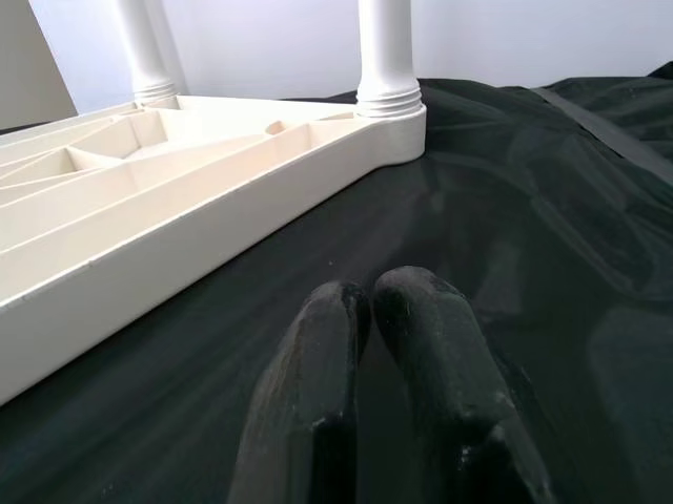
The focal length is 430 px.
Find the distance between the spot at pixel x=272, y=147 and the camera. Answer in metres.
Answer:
0.285 metres from the camera.
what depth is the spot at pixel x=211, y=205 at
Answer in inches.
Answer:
Depth: 7.7 inches.
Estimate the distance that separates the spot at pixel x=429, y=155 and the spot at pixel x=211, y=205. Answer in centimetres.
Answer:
I'd say 18.0 centimetres.
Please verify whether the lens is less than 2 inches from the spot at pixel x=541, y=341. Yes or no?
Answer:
no
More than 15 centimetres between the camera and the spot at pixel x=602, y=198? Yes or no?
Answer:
yes
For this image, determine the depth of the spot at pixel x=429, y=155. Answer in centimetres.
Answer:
Somewhere near 31.5 centimetres.
